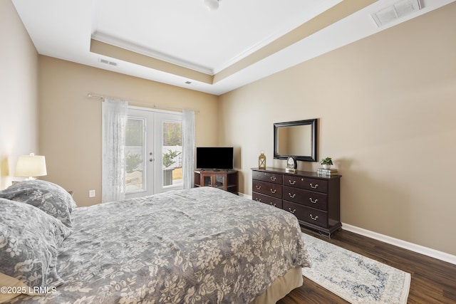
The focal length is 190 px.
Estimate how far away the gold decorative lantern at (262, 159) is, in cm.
394.1
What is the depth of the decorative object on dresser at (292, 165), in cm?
336.7
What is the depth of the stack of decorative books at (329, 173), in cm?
287.5
